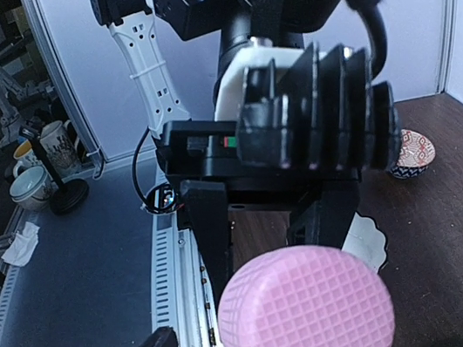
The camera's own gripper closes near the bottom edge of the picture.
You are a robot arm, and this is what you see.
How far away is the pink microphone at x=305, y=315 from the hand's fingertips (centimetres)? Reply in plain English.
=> The gap between the jaw tips and the pink microphone at x=305, y=315 is about 4.6 centimetres.
